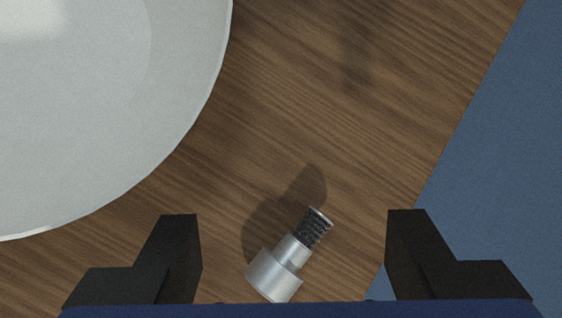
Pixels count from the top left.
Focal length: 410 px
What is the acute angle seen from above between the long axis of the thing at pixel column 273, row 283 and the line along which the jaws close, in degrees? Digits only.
49
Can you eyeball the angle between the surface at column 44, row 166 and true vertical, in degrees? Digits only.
36
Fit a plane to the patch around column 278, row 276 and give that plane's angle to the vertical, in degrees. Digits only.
82
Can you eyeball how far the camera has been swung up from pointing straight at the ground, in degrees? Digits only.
9
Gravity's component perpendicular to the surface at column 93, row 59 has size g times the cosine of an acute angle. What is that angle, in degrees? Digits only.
0
